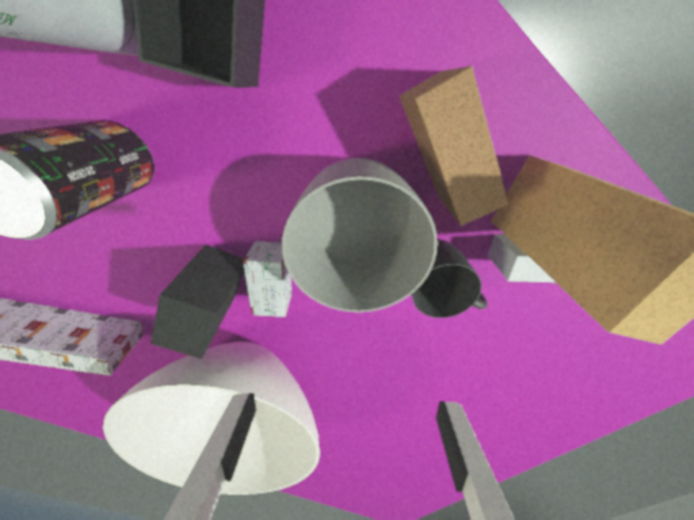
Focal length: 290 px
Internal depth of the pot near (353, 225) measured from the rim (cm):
8.5
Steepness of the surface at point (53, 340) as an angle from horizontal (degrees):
90
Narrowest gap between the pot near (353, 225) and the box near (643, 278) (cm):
8.5
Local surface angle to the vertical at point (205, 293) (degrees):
0
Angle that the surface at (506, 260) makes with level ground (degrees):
90
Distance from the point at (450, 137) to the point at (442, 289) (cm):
19.1
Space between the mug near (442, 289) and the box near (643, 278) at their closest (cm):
4.3
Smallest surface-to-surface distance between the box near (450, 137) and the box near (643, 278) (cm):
3.9
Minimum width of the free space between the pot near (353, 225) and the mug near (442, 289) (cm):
1.1
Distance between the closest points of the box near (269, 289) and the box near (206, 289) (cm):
1.1
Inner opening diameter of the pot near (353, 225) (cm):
12.5
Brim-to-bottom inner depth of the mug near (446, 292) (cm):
6.0
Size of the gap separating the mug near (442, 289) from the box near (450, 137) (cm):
4.4
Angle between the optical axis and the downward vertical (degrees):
31
